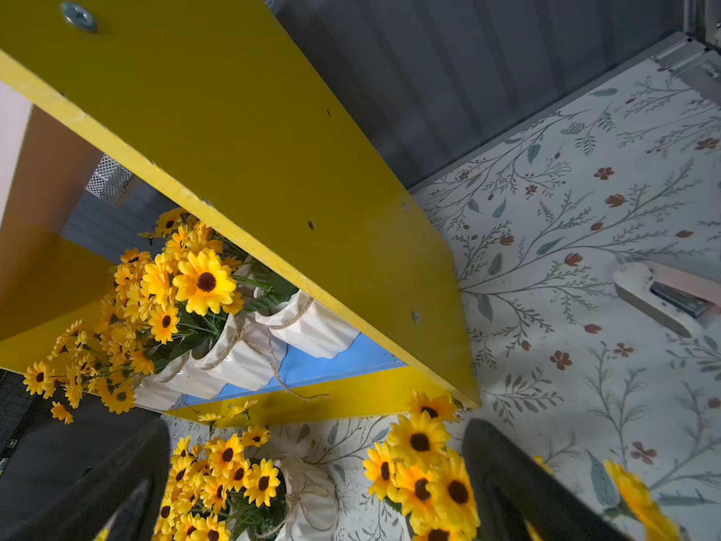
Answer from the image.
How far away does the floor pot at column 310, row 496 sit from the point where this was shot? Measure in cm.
34.1 cm
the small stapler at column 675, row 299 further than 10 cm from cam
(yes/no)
yes
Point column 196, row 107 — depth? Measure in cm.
14.2 cm
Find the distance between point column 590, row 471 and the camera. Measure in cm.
27.6 cm
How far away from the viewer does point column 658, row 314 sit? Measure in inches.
11.2 in
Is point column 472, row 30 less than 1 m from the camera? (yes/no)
yes
